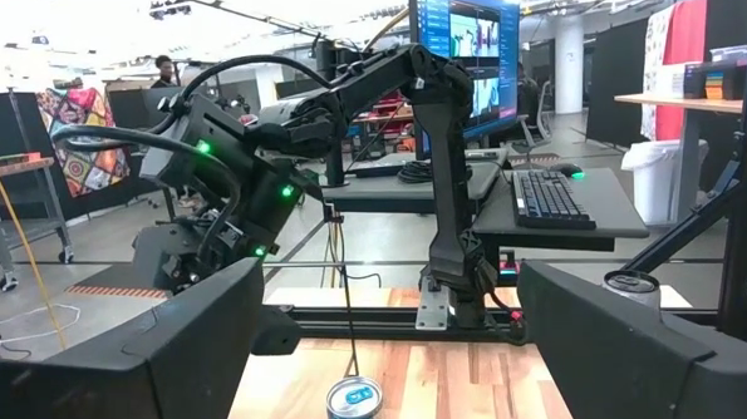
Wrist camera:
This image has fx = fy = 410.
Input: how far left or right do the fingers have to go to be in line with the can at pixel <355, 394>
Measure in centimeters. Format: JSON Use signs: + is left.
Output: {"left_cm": 1.0}
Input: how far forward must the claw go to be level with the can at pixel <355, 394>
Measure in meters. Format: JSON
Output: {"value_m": 0.194}
